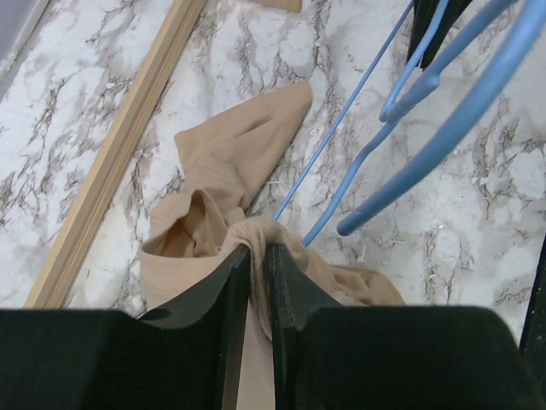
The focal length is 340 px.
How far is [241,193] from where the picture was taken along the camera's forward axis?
0.359 meters

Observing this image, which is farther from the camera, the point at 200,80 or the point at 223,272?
the point at 200,80

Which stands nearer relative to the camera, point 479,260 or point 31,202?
point 479,260

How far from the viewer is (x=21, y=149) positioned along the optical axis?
1.454 feet

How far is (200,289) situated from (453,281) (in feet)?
1.125

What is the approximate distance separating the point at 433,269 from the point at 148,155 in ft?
1.196

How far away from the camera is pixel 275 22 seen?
0.444 metres

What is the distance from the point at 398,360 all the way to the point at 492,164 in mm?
424

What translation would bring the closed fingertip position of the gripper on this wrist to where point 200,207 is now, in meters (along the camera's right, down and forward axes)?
(-0.063, -0.021, 0.161)

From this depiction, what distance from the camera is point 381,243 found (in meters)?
0.372

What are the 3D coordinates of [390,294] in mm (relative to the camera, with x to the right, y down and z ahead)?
(118, 88, 345)

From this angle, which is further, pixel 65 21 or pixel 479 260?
pixel 65 21

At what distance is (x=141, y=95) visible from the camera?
1.311 ft

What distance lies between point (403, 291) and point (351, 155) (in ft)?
0.540

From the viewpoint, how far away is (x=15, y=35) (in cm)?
48.8

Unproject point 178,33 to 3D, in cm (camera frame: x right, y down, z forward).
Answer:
(-12.8, -23.0, 43.5)

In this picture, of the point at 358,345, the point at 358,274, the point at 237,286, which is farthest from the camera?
the point at 358,274

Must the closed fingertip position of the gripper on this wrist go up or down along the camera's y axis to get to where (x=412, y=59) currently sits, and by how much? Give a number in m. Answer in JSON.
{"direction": "up", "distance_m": 0.104}

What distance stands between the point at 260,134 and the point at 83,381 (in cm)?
38.0

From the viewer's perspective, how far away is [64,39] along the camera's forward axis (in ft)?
1.554

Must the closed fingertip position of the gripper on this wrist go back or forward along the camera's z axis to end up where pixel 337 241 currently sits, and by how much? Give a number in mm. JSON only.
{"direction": "forward", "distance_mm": 228}

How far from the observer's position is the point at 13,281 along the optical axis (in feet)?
1.332

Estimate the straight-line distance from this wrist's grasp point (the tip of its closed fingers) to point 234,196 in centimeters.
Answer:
21.1

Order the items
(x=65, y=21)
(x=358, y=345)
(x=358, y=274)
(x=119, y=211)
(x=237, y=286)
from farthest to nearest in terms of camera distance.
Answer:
(x=65, y=21) → (x=119, y=211) → (x=358, y=274) → (x=237, y=286) → (x=358, y=345)

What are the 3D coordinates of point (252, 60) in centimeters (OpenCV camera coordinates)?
(-3.0, -19.5, 43.5)

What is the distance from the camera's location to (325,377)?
0.030 m

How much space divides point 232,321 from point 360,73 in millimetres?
401
